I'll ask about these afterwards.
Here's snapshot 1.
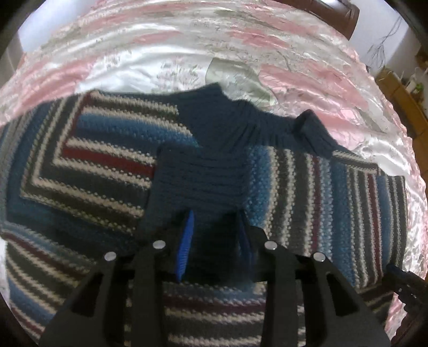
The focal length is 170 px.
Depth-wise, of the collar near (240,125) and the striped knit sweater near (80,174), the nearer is the striped knit sweater.
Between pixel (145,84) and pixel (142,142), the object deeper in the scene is pixel (145,84).
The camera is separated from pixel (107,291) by 4.2 cm.
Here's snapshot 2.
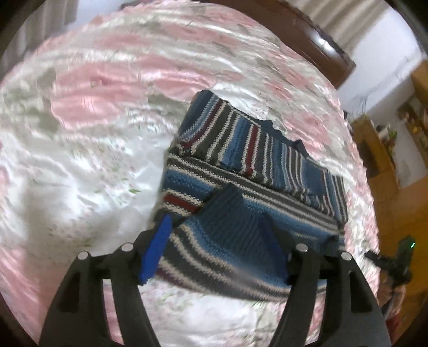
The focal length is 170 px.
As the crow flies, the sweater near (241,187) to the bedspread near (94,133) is 25.4 cm.
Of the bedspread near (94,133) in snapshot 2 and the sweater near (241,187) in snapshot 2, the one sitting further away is the sweater.
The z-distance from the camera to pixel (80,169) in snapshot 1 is 10.3 cm.
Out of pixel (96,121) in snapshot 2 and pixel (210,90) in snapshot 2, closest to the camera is pixel (96,121) in snapshot 2.
